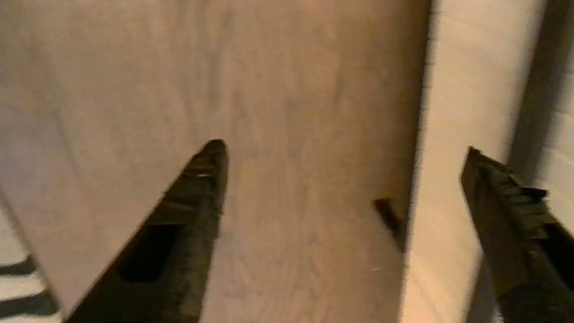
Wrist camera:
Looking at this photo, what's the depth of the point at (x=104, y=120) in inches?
Approx. 17.9 inches.

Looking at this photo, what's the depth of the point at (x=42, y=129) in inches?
Approx. 17.5 inches.

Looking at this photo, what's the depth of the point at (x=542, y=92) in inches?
Approx. 8.3 inches.

